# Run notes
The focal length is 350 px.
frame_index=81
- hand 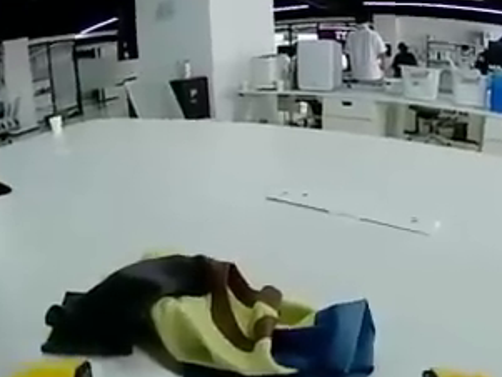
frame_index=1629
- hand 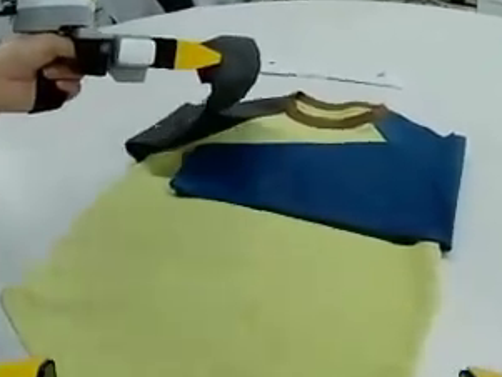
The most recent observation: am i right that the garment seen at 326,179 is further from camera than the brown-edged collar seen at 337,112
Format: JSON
{"value": false}

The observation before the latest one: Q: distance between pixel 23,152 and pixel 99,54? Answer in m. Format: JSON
{"value_m": 5.7}

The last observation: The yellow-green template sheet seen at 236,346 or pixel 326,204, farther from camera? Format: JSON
{"value": "pixel 326,204"}

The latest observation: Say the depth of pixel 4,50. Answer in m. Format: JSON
{"value_m": 0.2}

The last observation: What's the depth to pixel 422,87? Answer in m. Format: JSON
{"value_m": 0.4}

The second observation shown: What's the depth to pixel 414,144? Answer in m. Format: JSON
{"value_m": 0.3}

